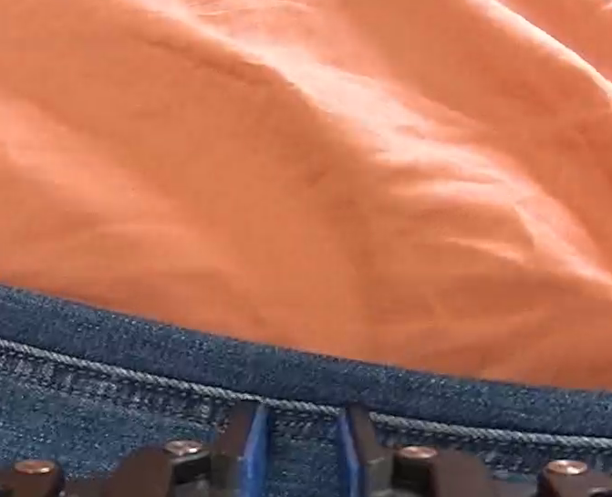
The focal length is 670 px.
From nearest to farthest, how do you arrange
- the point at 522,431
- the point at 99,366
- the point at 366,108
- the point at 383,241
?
the point at 522,431 < the point at 99,366 < the point at 383,241 < the point at 366,108

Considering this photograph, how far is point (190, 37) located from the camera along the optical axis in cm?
22.2

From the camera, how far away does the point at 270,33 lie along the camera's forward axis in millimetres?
232

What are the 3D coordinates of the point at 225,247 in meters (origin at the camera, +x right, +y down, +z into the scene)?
(-0.020, 0.000, 0.173)

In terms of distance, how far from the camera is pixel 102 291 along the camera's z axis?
0.167 m

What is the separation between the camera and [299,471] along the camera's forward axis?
0.122 metres

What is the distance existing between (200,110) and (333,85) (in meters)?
0.041

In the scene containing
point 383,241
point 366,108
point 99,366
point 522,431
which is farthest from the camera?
point 366,108

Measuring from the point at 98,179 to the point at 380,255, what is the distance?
85mm

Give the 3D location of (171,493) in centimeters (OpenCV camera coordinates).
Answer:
(-1.7, 3.1, 8.3)

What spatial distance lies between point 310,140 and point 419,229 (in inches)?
1.66

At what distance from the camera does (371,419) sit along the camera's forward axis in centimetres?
12.5

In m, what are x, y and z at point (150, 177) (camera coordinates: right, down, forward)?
(-0.044, -0.020, 0.191)

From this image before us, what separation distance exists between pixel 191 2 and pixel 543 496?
0.225m

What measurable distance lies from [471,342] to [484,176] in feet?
0.164

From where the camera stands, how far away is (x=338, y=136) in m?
0.188

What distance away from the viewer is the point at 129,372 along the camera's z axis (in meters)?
0.138

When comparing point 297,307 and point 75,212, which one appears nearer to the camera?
point 297,307

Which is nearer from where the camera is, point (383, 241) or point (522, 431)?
point (522, 431)

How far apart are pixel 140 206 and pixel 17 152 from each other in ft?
0.176

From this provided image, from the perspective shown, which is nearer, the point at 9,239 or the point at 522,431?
the point at 522,431

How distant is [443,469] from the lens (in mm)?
89

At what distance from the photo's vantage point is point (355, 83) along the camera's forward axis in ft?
0.681
